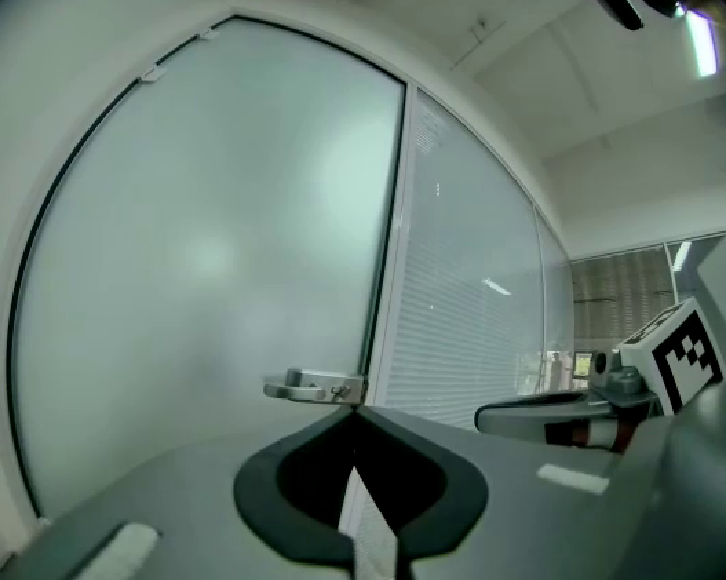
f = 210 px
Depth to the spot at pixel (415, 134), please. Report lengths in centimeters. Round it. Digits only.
66
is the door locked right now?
Can't tell from the photo
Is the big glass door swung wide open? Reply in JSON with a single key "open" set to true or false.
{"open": false}
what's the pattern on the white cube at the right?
Black and white blocky fiducial-style marker
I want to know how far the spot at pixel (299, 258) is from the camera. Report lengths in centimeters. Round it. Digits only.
43
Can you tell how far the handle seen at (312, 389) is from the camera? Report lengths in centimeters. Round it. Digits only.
37
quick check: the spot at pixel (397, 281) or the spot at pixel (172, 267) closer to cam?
spot at pixel (172, 267)
